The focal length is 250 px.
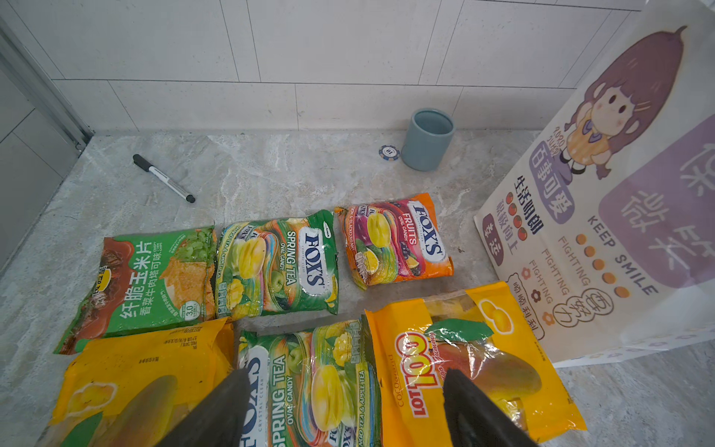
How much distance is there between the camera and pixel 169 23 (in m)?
0.371

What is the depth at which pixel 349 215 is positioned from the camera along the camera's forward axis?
0.346m

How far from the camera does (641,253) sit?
188 millimetres

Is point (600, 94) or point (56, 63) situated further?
point (56, 63)

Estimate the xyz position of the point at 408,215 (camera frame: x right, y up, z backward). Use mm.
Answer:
(88, 28, -350)

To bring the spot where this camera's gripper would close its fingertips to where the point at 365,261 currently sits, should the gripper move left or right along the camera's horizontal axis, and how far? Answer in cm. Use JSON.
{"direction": "right", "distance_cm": 2.6}

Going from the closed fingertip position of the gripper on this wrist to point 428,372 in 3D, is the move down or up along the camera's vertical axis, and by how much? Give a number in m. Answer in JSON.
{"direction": "down", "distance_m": 0.063}

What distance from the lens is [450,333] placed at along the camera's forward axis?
235 millimetres

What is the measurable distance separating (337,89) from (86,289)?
18.56 inches

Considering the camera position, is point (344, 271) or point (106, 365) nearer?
point (106, 365)

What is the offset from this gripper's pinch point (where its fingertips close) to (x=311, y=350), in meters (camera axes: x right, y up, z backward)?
(-0.033, -0.055, -0.158)

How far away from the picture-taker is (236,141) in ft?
1.522

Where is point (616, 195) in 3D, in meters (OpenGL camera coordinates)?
(0.221, 0.033, -0.203)

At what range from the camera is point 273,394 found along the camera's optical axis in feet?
0.743

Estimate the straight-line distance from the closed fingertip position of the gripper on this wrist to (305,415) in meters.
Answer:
0.166

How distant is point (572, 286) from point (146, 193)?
0.555 metres

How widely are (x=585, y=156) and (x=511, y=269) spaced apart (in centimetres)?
14.0

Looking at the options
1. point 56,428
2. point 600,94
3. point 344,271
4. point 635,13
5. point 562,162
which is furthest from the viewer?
point 635,13

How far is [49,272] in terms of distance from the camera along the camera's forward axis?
30.9cm

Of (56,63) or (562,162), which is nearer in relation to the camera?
(562,162)

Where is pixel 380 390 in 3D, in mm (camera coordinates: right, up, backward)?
(34, -138, -242)

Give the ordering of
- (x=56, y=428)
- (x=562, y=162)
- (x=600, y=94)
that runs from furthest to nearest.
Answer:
(x=562, y=162) → (x=600, y=94) → (x=56, y=428)

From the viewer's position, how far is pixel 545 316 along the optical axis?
0.268m

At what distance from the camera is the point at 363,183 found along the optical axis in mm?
432

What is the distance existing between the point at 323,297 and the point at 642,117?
12.08 inches

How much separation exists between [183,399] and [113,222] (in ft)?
0.923

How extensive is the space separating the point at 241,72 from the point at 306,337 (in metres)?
0.427
